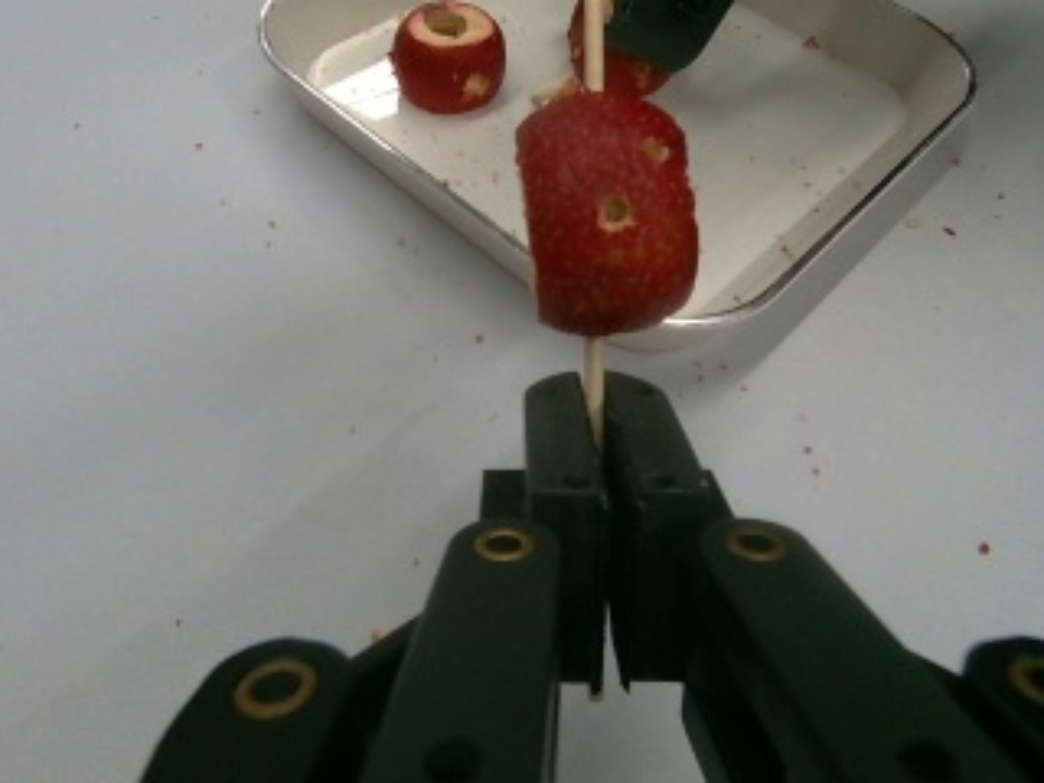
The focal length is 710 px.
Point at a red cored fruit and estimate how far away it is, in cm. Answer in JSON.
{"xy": [451, 40], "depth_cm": 17.3}
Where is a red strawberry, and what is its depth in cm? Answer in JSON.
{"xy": [598, 141], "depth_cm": 7.9}
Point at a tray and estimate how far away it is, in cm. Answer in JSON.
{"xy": [820, 102], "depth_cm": 20.2}
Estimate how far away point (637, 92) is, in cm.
19.4
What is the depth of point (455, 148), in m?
0.179
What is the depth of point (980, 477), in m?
0.142
